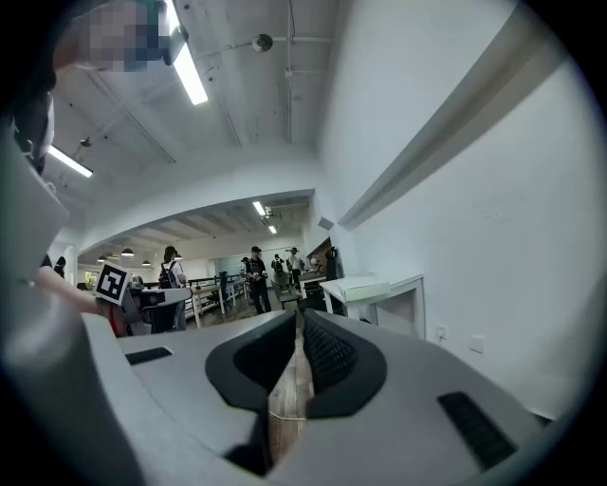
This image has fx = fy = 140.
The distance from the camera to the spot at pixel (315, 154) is two hundred twenty-seven centimetres.
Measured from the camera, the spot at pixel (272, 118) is one hundred eighty-seven centimetres away.
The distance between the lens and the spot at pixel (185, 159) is two hundred fourteen centimetres.
